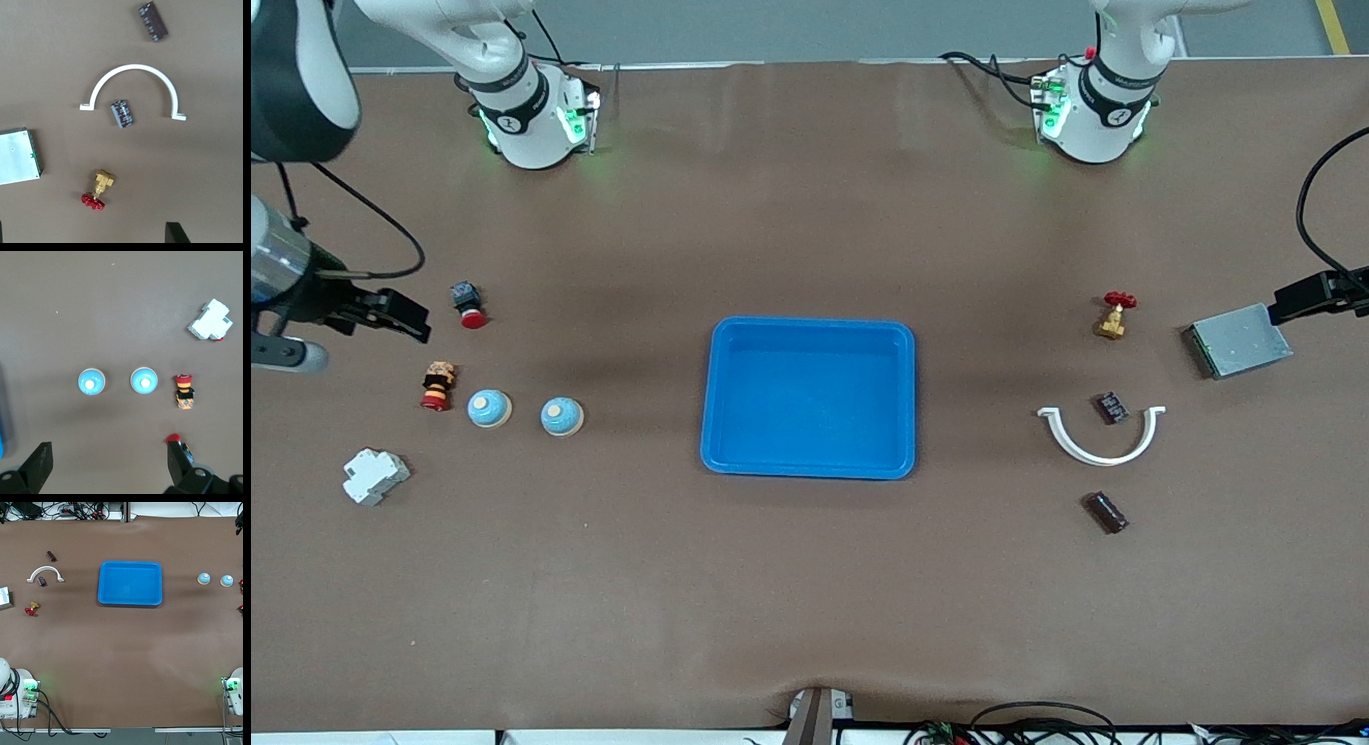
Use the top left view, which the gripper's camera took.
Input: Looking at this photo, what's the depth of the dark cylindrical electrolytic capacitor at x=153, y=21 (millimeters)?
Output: 478 millimeters
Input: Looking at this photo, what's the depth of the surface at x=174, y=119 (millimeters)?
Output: 550 millimeters
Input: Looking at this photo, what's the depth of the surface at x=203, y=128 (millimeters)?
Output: 558 millimeters
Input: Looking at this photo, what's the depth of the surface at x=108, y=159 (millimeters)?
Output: 561 millimeters
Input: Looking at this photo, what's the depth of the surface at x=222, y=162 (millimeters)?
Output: 580 millimeters
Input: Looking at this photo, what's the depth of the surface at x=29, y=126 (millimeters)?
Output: 532 millimeters
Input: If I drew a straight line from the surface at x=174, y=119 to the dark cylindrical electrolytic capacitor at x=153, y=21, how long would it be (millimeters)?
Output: 186 millimeters
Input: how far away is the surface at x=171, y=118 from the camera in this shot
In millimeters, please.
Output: 548 millimeters
